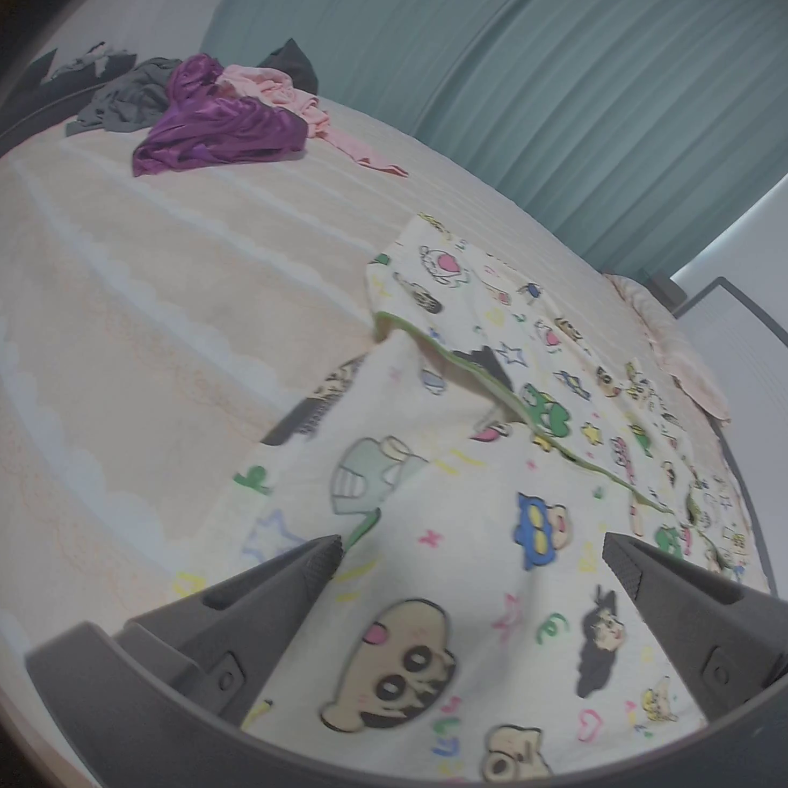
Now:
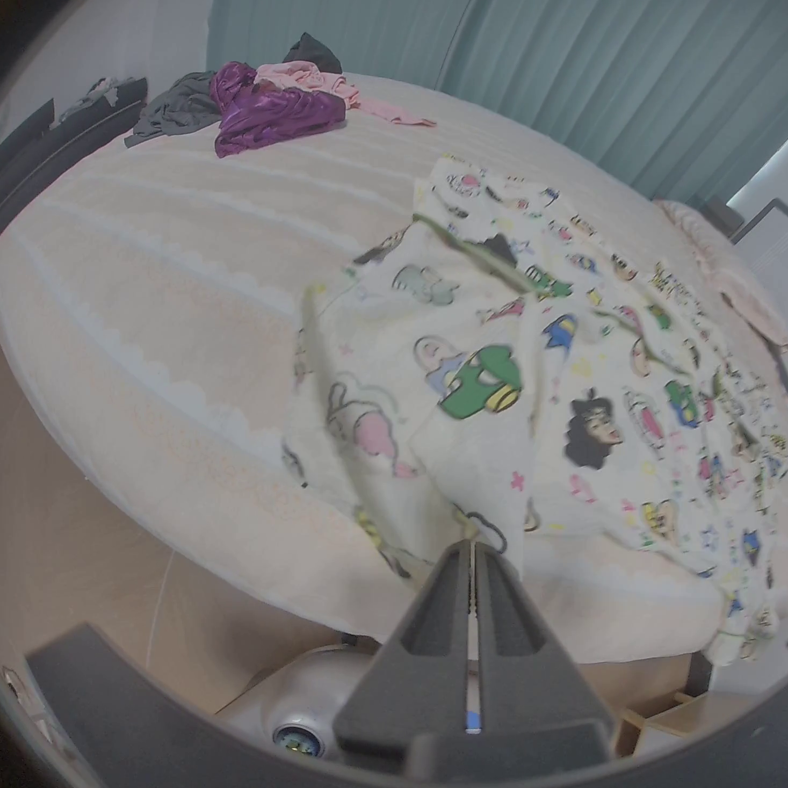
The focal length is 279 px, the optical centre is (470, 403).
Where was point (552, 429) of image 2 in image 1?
[565, 667]
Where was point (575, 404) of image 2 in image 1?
[585, 621]
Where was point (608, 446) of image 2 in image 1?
[614, 651]
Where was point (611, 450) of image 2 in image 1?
[616, 655]
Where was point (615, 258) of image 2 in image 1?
[600, 371]
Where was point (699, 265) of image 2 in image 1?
[650, 346]
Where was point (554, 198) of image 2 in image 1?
[536, 295]
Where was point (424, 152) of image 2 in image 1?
[390, 210]
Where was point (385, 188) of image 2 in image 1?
[333, 263]
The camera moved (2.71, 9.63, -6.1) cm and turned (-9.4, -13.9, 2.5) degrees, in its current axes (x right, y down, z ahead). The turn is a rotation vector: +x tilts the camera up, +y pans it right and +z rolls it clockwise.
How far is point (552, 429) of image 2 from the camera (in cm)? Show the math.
In image 1: (565, 667)
Lens distortion: too large to triangulate
Estimated depth ≈ 16.7 cm
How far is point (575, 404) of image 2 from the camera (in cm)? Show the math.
In image 1: (585, 621)
Lens distortion: too large to triangulate
Estimated depth ≈ 18.3 cm
